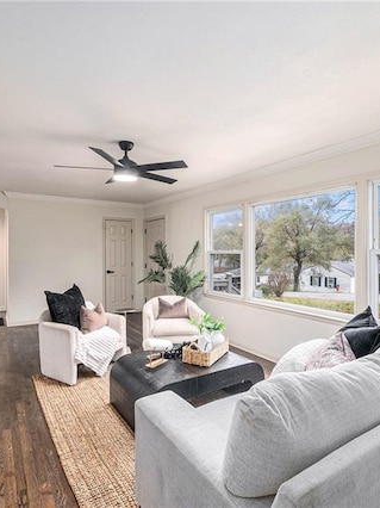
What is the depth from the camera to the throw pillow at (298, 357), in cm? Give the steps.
Opposite edges: (269, 375), (327, 339)
Physical span across the line of sight ≈ 44.1 cm
Span in pixels = √((327 − 269)² + (375 − 339)²) = 68 px
Focal length ≈ 320 px
Depth = focal length × physical span ÷ span in pixels = 320 × 44.1 ÷ 68 = 207.5 cm
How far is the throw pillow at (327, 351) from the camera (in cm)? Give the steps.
Opposite edges: (305, 369), (353, 352)
Physical span across the line of sight ≈ 29.5 cm
Span in pixels = √((353 − 305)² + (369 − 352)²) = 51 px
Depth = focal length × physical span ÷ span in pixels = 320 × 29.5 ÷ 51 = 185.1 cm
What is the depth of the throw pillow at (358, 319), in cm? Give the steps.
Opposite edges: (339, 330), (373, 315)
Physical span across the line of sight ≈ 25.2 cm
Span in pixels = √((373 − 339)² + (330 − 315)²) = 37 px
Depth = focal length × physical span ÷ span in pixels = 320 × 25.2 ÷ 37 = 217.9 cm
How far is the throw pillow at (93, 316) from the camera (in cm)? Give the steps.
Opposite edges: (84, 305), (84, 333)
Physical span across the line of sight ≈ 29.4 cm
Span in pixels = 333 − 305 = 28 px
Depth = focal length × physical span ÷ span in pixels = 320 × 29.4 ÷ 28 = 336.0 cm
